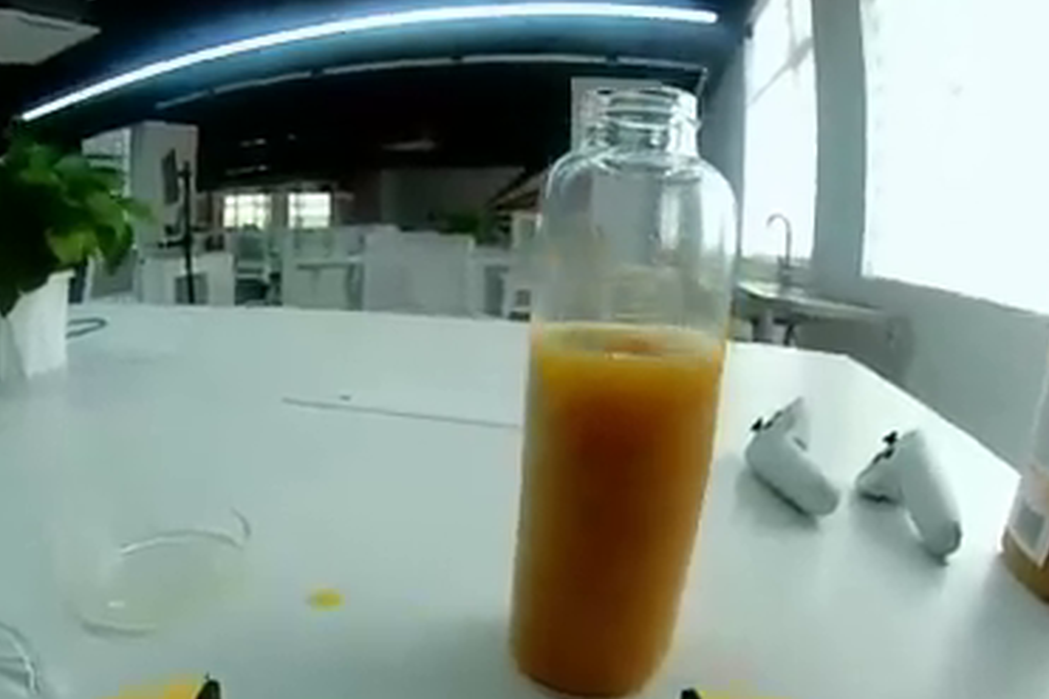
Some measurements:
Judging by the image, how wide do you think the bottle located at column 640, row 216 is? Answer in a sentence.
To fit around the bottle located at column 640, row 216, the fingers should spread 5.8 cm.

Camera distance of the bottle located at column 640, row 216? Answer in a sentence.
From where the picture was taken, the bottle located at column 640, row 216 is about 16.1 cm away.

